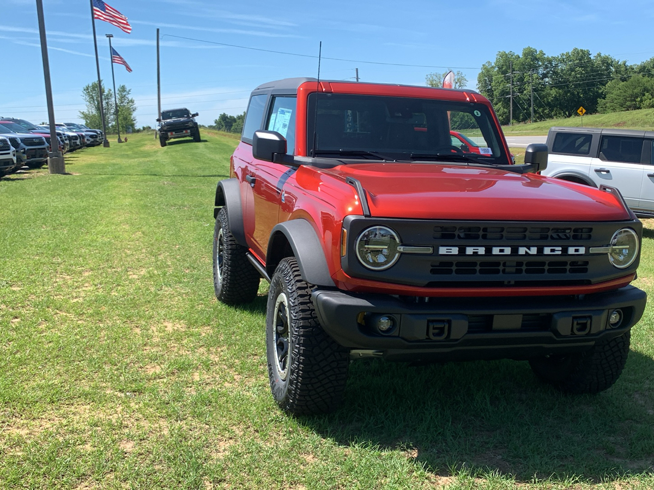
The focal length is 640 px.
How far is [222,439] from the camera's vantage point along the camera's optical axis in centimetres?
345

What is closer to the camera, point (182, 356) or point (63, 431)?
point (63, 431)

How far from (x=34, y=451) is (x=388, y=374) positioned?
216cm

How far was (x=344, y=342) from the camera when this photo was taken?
10.4 ft

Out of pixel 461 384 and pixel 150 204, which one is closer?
pixel 461 384

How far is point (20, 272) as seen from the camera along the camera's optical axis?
6.99 meters

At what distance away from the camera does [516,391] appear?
4157 mm

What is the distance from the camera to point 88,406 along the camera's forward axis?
12.5 ft

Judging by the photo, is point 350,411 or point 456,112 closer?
point 350,411

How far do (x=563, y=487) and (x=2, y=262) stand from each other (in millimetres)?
6581

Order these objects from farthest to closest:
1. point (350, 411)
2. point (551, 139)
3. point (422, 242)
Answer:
point (551, 139), point (350, 411), point (422, 242)

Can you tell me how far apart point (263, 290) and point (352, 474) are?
11.8 ft

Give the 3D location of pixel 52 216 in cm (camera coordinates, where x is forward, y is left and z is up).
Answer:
(1106, 462, 48)

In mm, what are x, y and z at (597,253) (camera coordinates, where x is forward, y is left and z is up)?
(3293, -1423, -44)

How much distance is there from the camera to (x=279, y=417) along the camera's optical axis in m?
3.70

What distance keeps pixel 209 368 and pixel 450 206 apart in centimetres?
224

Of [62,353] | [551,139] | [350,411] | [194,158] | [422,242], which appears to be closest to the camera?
[422,242]

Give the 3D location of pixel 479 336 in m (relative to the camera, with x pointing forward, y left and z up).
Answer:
(3.12, -0.75, -0.45)

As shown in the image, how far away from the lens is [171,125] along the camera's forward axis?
37.6 meters

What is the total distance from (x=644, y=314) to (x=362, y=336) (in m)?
4.23

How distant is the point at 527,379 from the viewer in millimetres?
4376

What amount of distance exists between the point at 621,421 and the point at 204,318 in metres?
3.40

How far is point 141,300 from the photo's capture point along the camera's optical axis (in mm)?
6138
